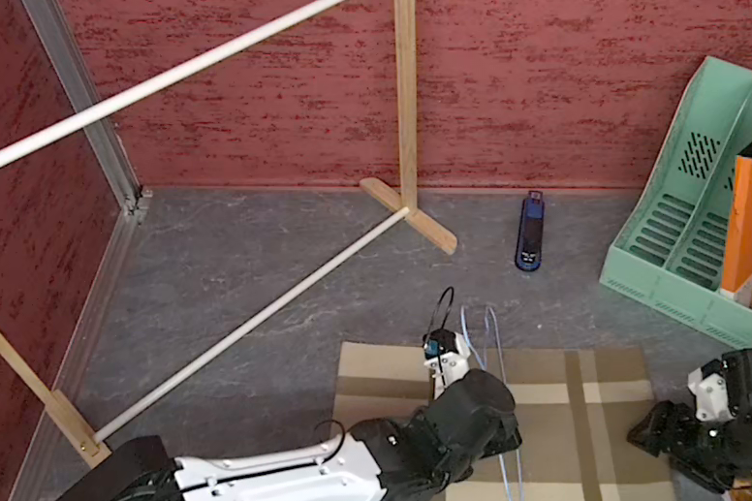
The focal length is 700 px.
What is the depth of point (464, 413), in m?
0.627
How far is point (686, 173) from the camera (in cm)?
119.6
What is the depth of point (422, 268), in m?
1.134
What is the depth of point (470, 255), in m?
1.148
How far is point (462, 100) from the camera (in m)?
1.119
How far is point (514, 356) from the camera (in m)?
1.017
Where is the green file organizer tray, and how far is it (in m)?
(671, 236), 1.166 m
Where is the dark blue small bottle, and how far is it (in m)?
(532, 229), 1.172 m
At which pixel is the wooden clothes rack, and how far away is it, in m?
(407, 92), 0.992 m
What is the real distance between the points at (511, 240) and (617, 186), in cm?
24.9
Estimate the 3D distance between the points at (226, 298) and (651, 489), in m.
0.671
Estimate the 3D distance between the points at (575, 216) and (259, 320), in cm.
55.2
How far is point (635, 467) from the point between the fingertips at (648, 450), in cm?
3.6
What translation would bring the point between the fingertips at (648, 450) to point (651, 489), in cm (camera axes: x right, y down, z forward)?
-0.4, 4.3, -2.6
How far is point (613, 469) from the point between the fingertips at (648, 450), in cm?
5.3
